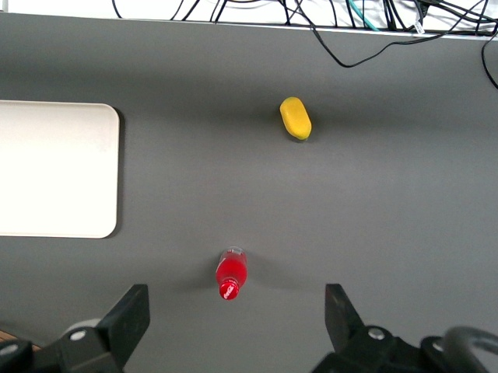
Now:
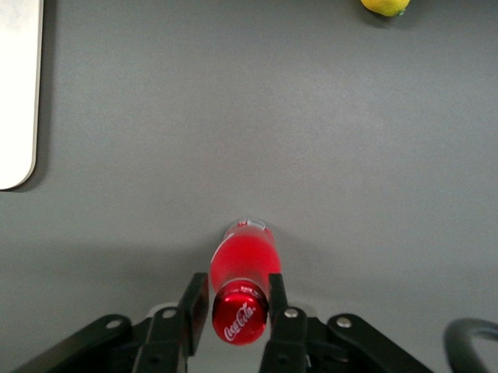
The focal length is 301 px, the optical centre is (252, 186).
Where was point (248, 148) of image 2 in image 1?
[231, 210]
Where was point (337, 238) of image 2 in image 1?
[281, 256]
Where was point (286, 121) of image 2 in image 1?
[251, 195]
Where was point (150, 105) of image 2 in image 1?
[177, 189]
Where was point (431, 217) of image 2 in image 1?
[331, 242]
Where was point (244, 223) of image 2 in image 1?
[230, 251]
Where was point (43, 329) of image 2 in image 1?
hidden
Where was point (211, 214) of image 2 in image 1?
[212, 246]
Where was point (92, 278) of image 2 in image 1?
[149, 284]
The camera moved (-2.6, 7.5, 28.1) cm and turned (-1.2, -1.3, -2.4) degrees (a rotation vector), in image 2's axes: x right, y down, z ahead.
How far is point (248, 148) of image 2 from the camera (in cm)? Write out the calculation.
In image 1: (231, 210)
Lens distortion: small
Without the rotation = (231, 210) rotated by (1.2, 1.3, 2.4) degrees = (237, 203)
Shift in y = 203 - 148 = 55 px
Pixels from centre = 203 - 186 = 17 px
Depth = (focal length * move down - pixels from centre * move ahead) / shift = (301 * 7.5 - 17 * 28.1) / 55 = (2257.5 - 477.7) / 55 = 1779.8 / 55 = 32.4 cm
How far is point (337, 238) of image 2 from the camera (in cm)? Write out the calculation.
In image 1: (281, 256)
Lens distortion: small
Without the rotation = (281, 256) rotated by (1.2, 1.3, 2.4) degrees = (285, 251)
Shift in x = 285 - 337 = -52 px
Pixels from centre = 285 - 252 = 33 px
Depth = (focal length * move right - pixels from centre * move ahead) / shift = (301 * (-2.6) - 33 * 28.1) / (-52) = (-782.6 - 927.3) / (-52) = -1709.9 / (-52) = 32.9 cm
